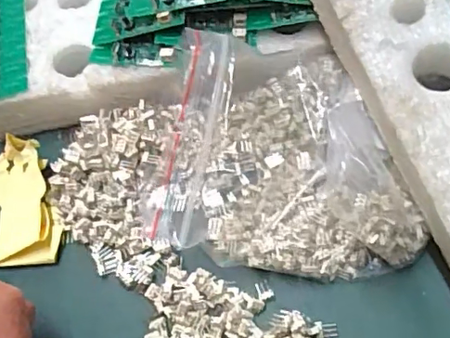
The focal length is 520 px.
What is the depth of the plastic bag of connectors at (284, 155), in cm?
28.9
